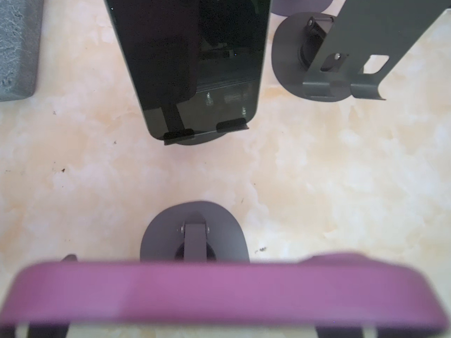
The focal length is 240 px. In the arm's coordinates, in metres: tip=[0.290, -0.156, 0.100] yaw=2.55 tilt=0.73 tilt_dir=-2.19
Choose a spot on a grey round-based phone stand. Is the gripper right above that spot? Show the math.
Grey round-based phone stand: pixel (194, 234)
Spot straight below the gripper: (192, 239)
Offset right in the image ~ 0.002 m
Offset up in the image ~ 0.003 m
Image right, in the arm's axes = (cos(yaw), sin(yaw)) = (cos(2.55), sin(2.55)) = (-0.830, 0.558)
Image up, in the arm's axes = (-sin(yaw), cos(yaw)) = (-0.558, -0.830)
Move = offset right * image right + offset up * image up = 0.002 * (-0.830, 0.558) + 0.003 * (-0.558, -0.830) = (-0.003, -0.001) m
New position = tip + move = (0.290, -0.156) + (-0.003, -0.001) = (0.287, -0.157) m
Distance to move = sqrt((-0.003)**2 + (-0.001)**2) = 0.003 m
Lined up (within 0.02 m)? 0.003 < 0.02, so yes
